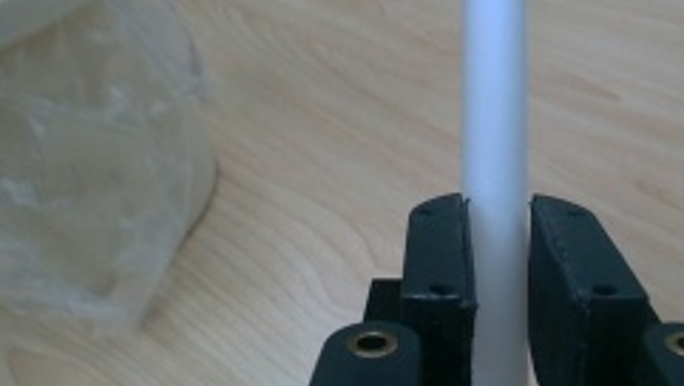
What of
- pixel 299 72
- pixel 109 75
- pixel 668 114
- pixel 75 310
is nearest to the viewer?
pixel 109 75

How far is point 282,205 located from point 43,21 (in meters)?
0.132

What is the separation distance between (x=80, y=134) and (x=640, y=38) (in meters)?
0.300

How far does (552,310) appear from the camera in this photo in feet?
0.248

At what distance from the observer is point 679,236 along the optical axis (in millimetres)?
248

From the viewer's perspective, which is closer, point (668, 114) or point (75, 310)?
point (75, 310)

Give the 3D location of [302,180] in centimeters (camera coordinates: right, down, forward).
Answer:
(-1.9, -0.6, 32.3)

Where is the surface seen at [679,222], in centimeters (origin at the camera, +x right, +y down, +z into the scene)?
(14.9, 1.3, 25.3)

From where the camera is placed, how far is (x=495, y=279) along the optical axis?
0.087m

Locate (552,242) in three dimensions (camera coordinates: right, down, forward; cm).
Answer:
(2.8, 0.7, 7.8)

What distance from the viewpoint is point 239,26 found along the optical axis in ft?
1.436

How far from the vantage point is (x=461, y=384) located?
2.69 inches

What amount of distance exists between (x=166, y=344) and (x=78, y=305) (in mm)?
39

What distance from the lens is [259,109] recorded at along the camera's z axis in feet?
1.216

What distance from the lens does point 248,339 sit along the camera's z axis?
0.866ft

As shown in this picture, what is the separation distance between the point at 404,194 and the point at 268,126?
99mm

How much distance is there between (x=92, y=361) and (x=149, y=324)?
0.025m

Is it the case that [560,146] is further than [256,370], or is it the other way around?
[560,146]

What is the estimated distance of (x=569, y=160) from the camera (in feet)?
0.960

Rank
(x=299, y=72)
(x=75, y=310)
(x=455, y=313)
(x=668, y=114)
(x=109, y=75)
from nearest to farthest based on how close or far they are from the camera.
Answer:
(x=455, y=313) < (x=109, y=75) < (x=75, y=310) < (x=668, y=114) < (x=299, y=72)

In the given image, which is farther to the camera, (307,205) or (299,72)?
(299,72)

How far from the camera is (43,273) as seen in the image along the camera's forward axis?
26.3 cm

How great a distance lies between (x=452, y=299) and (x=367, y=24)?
36.5 cm
